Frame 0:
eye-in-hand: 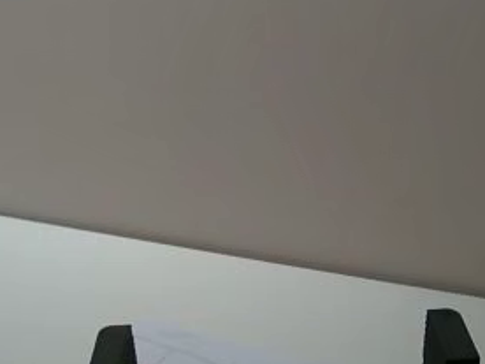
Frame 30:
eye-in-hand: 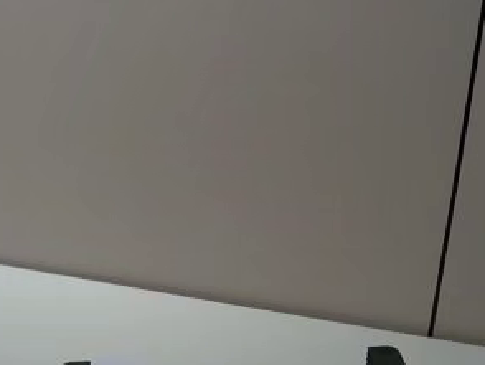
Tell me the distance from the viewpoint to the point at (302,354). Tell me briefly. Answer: It's 24.1 in away.
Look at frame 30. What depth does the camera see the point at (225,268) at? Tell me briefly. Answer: Close to 27.0 in.
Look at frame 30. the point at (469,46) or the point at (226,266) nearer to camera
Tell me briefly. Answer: Closer: the point at (469,46)
